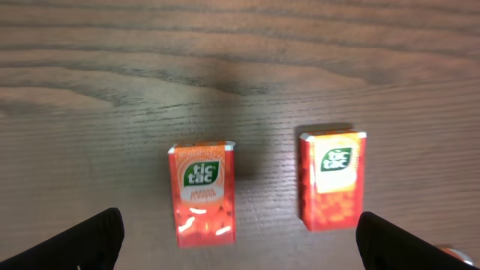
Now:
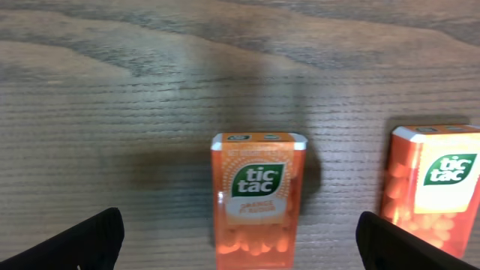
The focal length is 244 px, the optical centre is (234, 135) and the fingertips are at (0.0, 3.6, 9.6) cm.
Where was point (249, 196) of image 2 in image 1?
[196, 185]
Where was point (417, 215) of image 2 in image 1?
[322, 196]
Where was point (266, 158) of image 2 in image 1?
[206, 157]
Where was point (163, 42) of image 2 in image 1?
[134, 83]
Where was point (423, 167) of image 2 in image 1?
[317, 159]
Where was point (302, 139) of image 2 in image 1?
[232, 143]
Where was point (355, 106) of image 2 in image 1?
[271, 120]
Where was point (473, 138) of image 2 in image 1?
[347, 136]
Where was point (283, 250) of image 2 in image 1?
[226, 226]
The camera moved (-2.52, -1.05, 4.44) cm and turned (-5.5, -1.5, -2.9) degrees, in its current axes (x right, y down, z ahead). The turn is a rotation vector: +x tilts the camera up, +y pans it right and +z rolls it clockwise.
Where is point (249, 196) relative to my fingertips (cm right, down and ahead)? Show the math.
Same point in image 1: (196, 185)
Lens distortion: small
With the camera's turn undone = (196, 185) rotated by (5.5, 1.5, 2.9) degrees = (201, 159)
Shift in x = 201 - 249 = -48 px
Pixels from centre = 201 - 234 = -33 px
Depth = (focal length * move right - pixels from centre * move ahead) / shift = (244 * (-2.52) - (-33) * 4.44) / (-48) = (-614.88 - (-146.52)) / (-48) = -468.36 / (-48) = 9.8 cm
Right of the camera = (x - centre x) * depth / focal length = (249 - 234) * 9.8 / 244 = 0.6 cm
Down from the camera = (y - centre y) * depth / focal length = (196 - 135) * 9.8 / 244 = 2.5 cm
From the fingertips = (right, down, depth) - fingertips = (0.6, 2.5, 9.8) - (0.0, 3.6, 9.6) = (0.6, -1.1, 0.2) cm
Would closing now pinch that exact spot? maybe
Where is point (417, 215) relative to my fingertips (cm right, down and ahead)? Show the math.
Same point in image 1: (322, 196)
Lens distortion: small
With the camera's turn undone = (322, 196) rotated by (5.5, 1.5, 2.9) degrees = (325, 177)
Shift in x = 325 - 417 = -92 px
Pixels from centre = 325 - 234 = 91 px
Depth = (focal length * move right - pixels from centre * move ahead) / shift = (244 * (-2.52) - 91 * 4.44) / (-92) = (-614.88 - 404.04) / (-92) = -1018.92 / (-92) = 11.1 cm
Right of the camera = (x - centre x) * depth / focal length = (417 - 234) * 11.1 / 244 = 8.3 cm
Down from the camera = (y - centre y) * depth / focal length = (215 - 135) * 11.1 / 244 = 3.6 cm
From the fingertips = (right, down, depth) - fingertips = (8.3, 3.6, 11.1) - (0.0, 3.6, 9.6) = (8.3, 0.0, 1.5) cm
Would closing now pinch that exact spot? no
